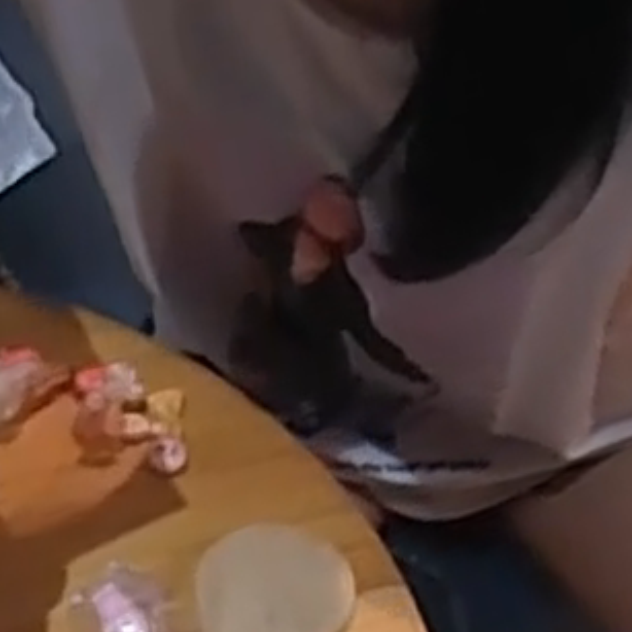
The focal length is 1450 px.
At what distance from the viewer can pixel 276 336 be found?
2.707 ft

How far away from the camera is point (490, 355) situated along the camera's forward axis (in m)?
0.718

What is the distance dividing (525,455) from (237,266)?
0.209 meters

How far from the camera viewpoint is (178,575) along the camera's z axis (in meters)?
0.644

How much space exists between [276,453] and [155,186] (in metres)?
0.165

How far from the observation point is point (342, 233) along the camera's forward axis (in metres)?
0.686

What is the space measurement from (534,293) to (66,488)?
0.236 metres

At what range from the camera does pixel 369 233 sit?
671 millimetres

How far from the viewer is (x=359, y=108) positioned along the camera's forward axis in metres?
0.632

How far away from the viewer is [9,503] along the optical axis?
2.184ft

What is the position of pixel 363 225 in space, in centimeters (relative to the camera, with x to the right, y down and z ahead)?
(2.2, -4.1, 67.8)

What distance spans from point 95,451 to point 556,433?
267 millimetres

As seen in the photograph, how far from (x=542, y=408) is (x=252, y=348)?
6.70 inches

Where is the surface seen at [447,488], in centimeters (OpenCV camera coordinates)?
(8.1, 10.6, 88.9)

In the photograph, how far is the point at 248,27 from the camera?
64.5cm

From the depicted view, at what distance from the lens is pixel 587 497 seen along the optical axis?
87.6 cm

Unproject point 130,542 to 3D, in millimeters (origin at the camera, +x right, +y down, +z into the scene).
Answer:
(-85, 104, 659)
